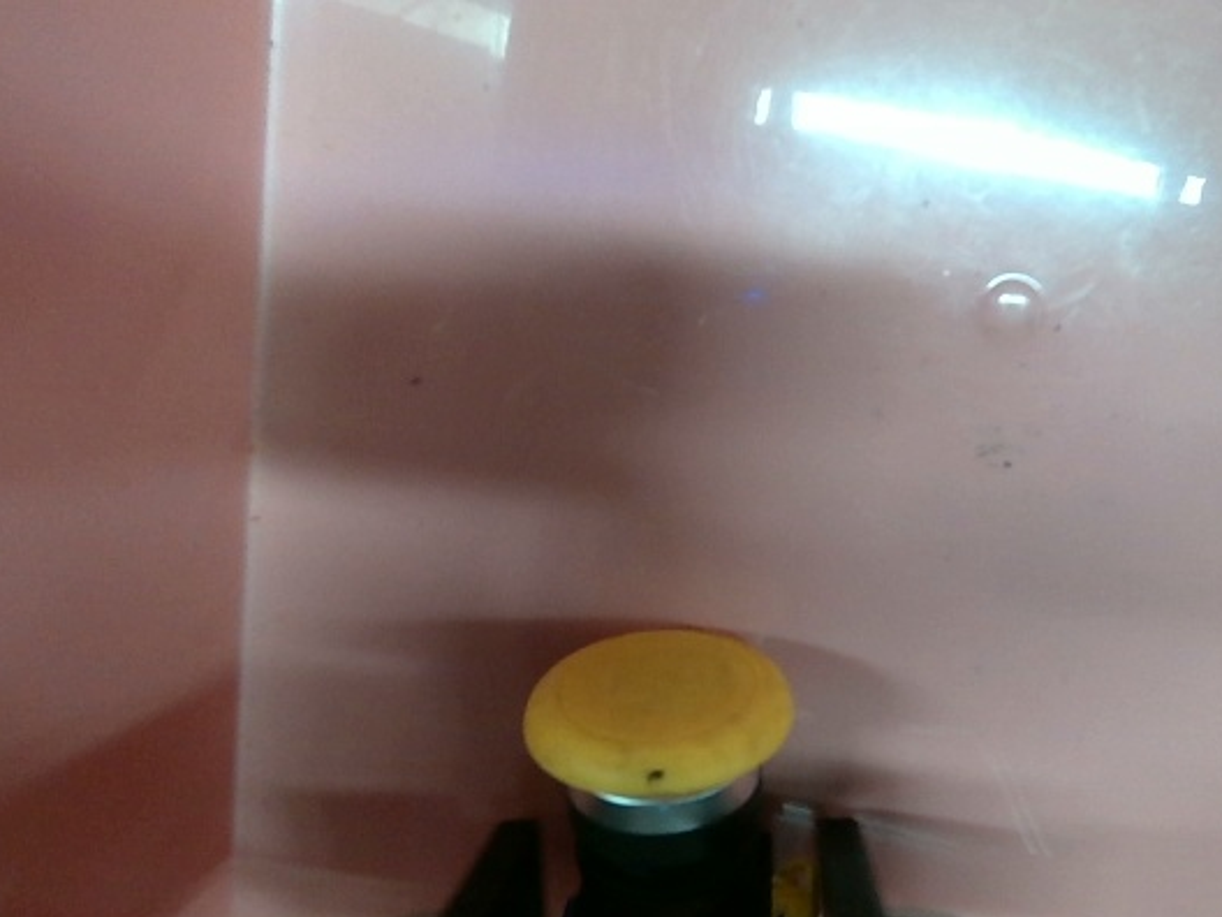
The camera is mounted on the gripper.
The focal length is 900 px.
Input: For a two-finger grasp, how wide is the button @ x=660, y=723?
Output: 3.9 centimeters
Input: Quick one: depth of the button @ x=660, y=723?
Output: 12.5 centimeters
